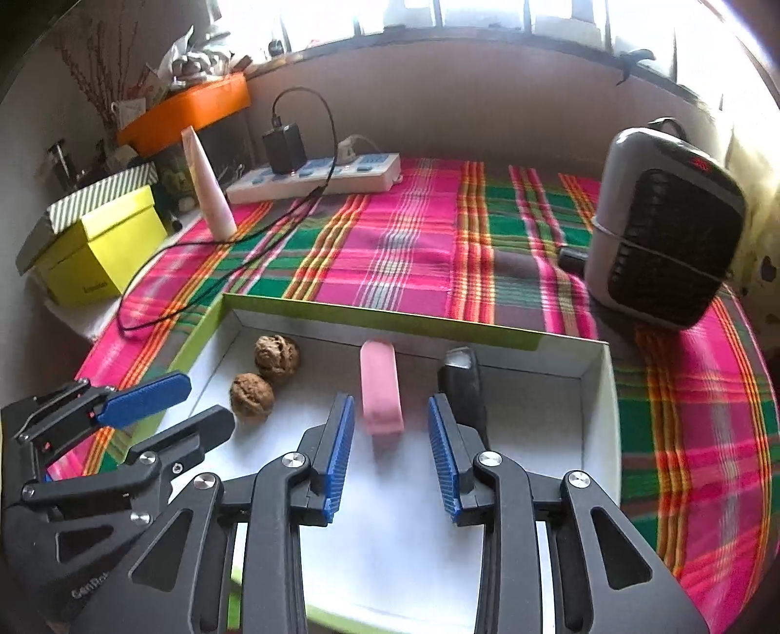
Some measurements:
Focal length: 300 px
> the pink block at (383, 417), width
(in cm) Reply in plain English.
The pink block at (383, 417) is approximately 1.7 cm in width.
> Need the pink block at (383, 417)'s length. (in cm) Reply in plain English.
From one end to the other, the pink block at (383, 417) is roughly 4.7 cm.
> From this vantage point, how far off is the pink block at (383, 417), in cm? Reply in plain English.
In this image, the depth of the pink block at (383, 417) is roughly 13.5 cm.
